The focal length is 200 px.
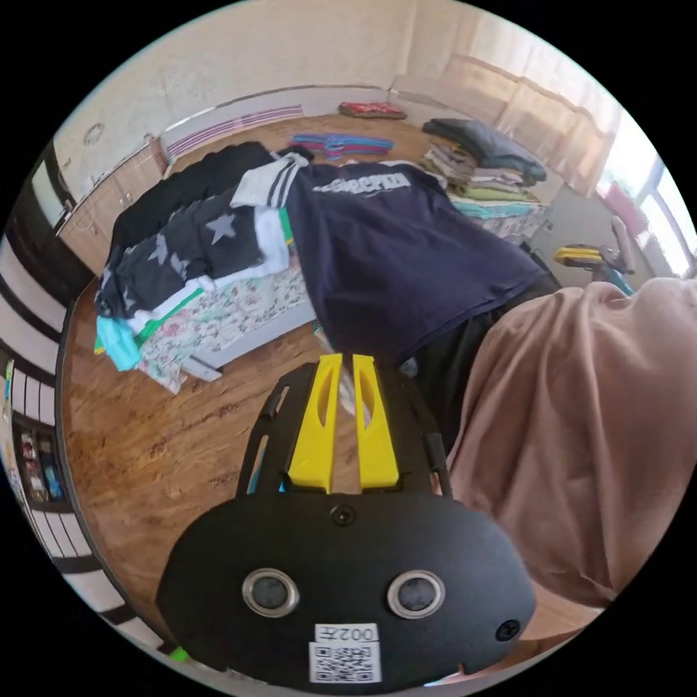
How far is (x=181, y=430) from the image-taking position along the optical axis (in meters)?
0.767

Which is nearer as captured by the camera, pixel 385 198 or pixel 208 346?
pixel 385 198

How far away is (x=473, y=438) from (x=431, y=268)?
0.851 ft

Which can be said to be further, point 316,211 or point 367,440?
point 316,211

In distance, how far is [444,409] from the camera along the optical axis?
203 mm

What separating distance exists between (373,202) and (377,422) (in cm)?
55.2

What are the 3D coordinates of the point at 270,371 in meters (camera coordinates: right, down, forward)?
(-0.377, 0.079, 0.904)

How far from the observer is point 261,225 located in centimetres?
35.7

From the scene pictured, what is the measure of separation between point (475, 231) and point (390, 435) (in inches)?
20.17

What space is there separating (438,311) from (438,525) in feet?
0.826

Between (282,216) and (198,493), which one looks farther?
(198,493)

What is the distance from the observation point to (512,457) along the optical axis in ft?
0.455

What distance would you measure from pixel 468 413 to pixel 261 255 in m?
0.461

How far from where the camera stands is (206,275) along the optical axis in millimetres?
365

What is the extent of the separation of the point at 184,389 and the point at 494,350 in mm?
1227

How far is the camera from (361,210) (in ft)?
1.332

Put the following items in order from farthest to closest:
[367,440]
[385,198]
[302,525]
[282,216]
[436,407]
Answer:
[385,198] → [282,216] → [436,407] → [367,440] → [302,525]

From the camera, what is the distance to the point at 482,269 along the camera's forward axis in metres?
0.301

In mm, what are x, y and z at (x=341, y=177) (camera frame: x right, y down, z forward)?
(-33, -557, 504)

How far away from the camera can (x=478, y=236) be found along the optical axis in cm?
36.0

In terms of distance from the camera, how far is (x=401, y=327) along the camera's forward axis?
0.253m

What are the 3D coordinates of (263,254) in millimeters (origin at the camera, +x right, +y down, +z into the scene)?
(-194, -218, 393)

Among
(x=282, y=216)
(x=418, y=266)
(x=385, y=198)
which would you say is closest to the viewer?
(x=418, y=266)
